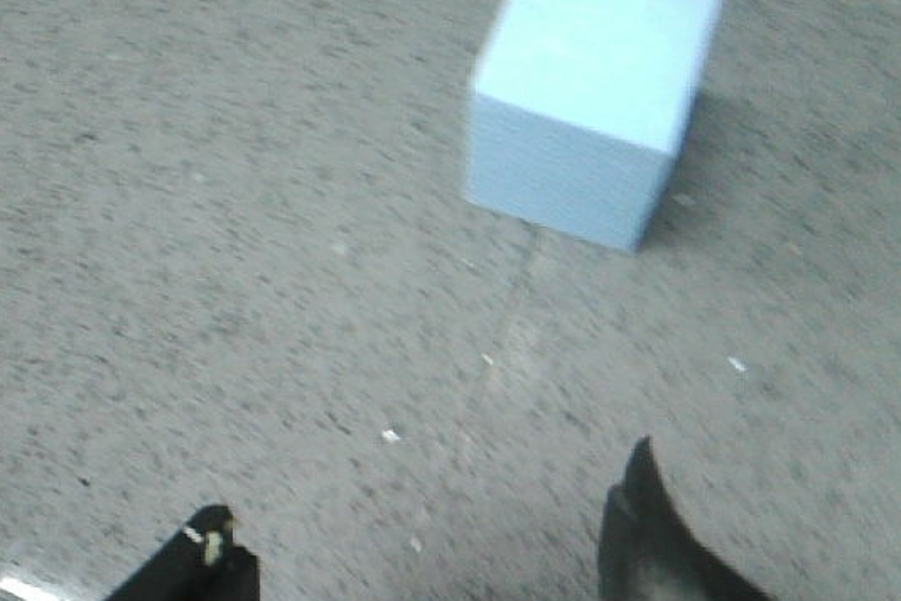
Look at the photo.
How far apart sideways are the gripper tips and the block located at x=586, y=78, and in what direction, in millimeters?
Maybe 48 millimeters right.
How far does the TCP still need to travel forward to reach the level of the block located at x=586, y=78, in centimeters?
Roughly 14.3 centimeters ahead of the tips.
